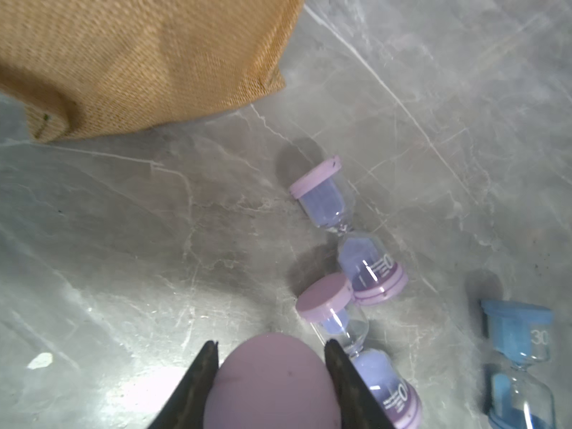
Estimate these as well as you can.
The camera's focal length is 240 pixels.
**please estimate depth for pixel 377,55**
9.4 in

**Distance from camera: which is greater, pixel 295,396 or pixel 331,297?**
Pixel 331,297

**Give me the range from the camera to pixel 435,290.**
8.8 in

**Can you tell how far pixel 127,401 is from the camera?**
6.1 in

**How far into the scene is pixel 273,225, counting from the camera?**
7.6 in

